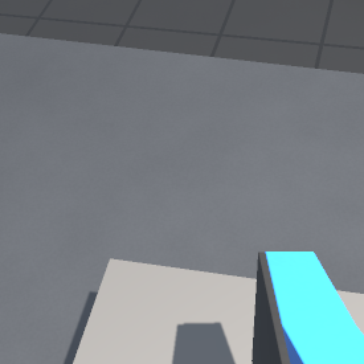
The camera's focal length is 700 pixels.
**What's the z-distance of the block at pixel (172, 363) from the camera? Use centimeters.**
13.8

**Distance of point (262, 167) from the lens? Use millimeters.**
208

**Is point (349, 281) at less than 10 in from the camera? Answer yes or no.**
Yes.

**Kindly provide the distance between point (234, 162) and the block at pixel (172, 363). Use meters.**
0.085

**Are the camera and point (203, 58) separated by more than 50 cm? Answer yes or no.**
No.

